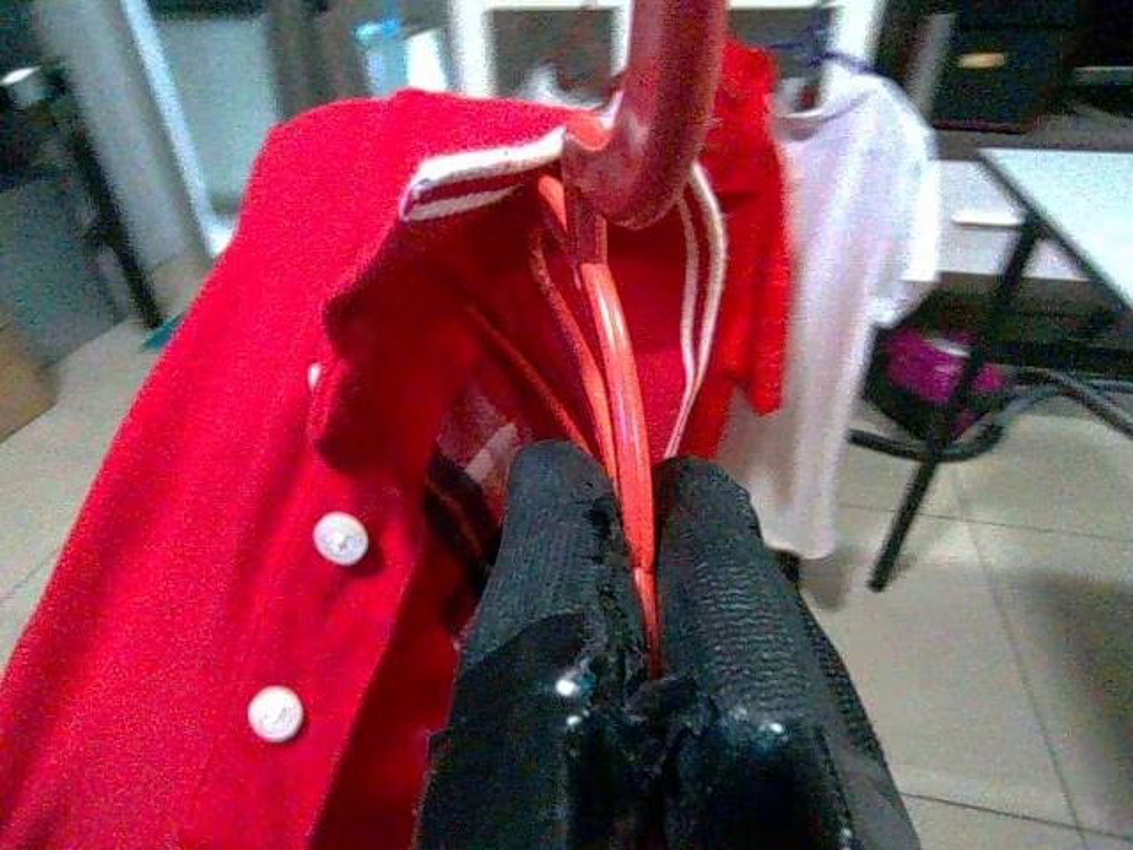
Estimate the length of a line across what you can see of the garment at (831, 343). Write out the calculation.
Actual span ≈ 59.6 cm
Opposite edges: (797, 554), (874, 77)
Span in the image = sqrt((874 - 797)^2 + (554 - 77)^2) = 483 px
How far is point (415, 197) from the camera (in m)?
0.093
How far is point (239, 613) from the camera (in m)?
0.149
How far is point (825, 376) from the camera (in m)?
0.829
